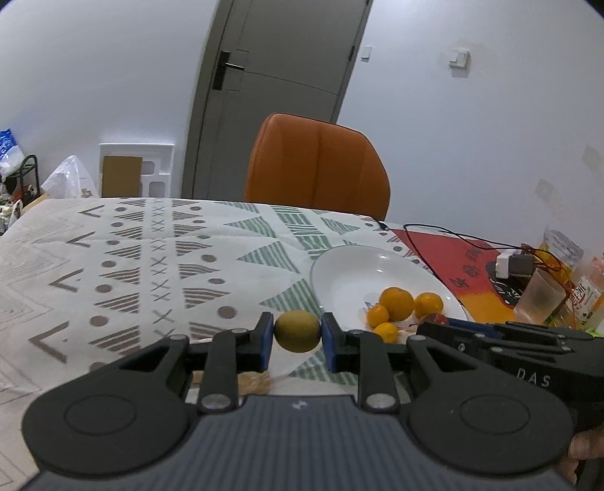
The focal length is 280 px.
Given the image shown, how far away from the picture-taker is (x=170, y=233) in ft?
1.165

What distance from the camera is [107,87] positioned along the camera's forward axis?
3.494ft

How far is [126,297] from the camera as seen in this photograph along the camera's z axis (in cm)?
23.8

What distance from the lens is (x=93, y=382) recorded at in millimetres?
55

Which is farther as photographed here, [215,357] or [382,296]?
[382,296]

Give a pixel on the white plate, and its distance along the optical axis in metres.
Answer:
(340, 272), 0.349 metres

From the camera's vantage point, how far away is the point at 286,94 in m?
1.476

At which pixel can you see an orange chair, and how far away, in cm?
(317, 166), 80.5 cm

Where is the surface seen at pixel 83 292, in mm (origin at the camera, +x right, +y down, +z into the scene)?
(-219, 41, 221)

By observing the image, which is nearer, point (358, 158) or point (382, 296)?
point (382, 296)

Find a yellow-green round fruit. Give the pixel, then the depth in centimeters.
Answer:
[297, 331], 13.2 centimeters

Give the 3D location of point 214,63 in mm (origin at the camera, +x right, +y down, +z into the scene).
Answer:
(-463, -1031, 1230)

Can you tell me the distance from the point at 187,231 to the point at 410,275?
1.043 ft

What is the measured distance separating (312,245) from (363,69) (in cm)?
149.3

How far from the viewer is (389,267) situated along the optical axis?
38.1 centimetres

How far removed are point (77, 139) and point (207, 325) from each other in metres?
1.647

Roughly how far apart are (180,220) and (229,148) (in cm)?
130.9

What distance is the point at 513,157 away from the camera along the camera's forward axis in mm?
682

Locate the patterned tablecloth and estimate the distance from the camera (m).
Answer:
(132, 264), 0.284 m

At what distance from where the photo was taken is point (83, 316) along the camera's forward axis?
19.8 centimetres

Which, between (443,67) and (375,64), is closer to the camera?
(443,67)
